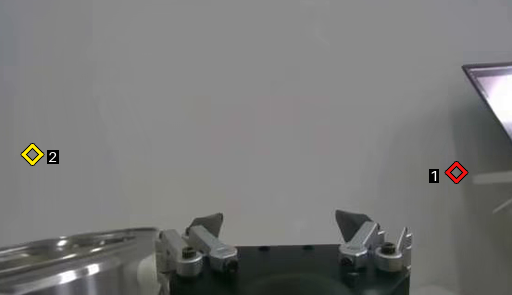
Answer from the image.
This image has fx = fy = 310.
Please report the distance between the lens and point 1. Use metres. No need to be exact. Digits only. 0.66
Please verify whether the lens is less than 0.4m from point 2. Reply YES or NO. NO.
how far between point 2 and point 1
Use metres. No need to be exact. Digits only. 0.92
